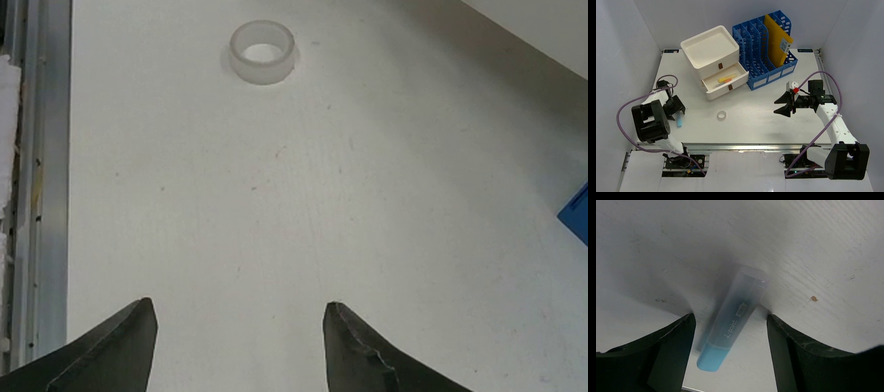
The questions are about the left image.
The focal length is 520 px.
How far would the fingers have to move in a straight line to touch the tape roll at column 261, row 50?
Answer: 13.0in.
